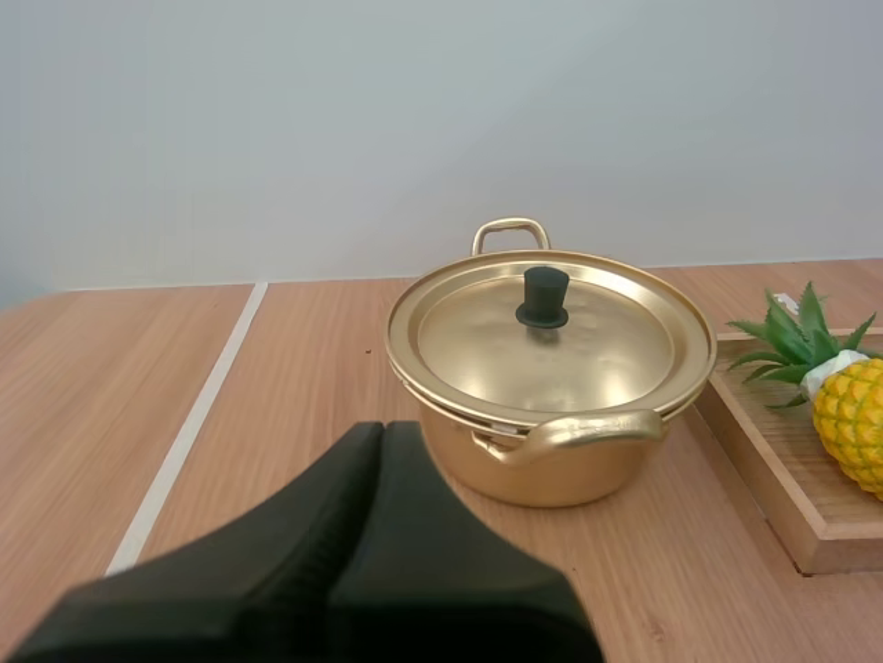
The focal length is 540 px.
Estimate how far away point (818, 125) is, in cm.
43.0
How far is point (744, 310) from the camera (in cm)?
43.1
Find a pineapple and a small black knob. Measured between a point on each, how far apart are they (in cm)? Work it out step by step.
Pineapple: at (856, 421), depth ≈ 25.0 cm
Small black knob: at (545, 296), depth ≈ 26.8 cm
Gap across the image ≈ 15.6 cm
Depth gap = 26.8 - 25.0 = 1.8 cm
Distance = sqrt(gap across the image^2 + depth gap^2) = sqrt(15.6^2 + 1.8^2) = 15.7 cm
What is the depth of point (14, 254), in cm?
46.8
